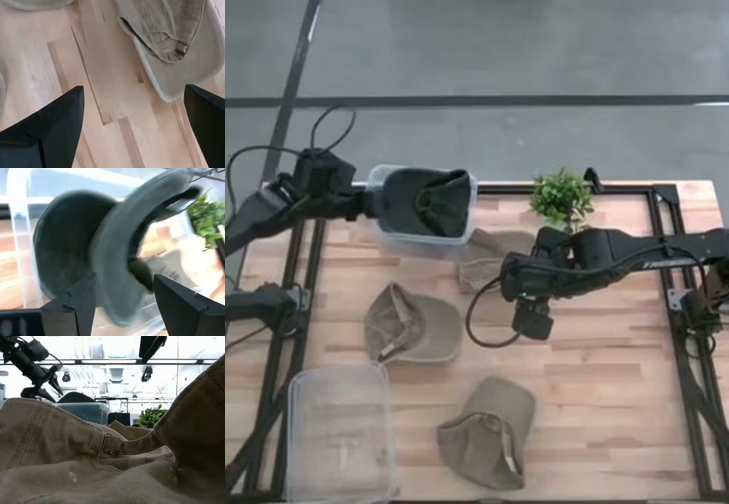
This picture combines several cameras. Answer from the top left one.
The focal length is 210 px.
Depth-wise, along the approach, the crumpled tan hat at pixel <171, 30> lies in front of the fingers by 258 millimeters.
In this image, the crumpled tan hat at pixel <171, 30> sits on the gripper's right.
